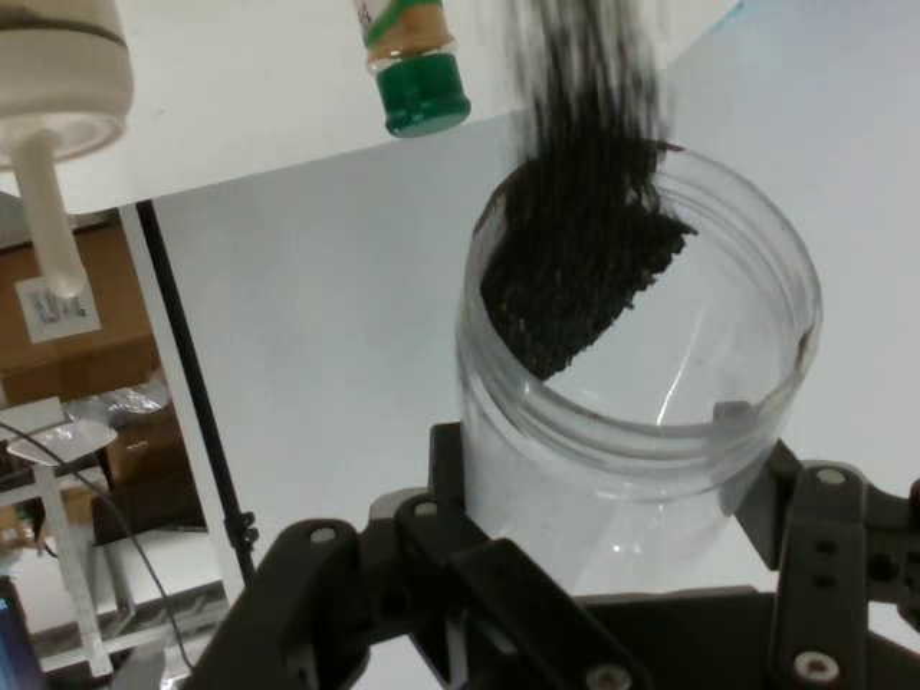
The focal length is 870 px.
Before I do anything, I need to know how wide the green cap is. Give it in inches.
1.2 inches
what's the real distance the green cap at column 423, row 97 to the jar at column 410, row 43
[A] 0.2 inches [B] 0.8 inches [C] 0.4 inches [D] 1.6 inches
B
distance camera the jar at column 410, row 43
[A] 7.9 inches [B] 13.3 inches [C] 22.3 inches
B
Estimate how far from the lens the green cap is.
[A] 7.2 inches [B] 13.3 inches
B
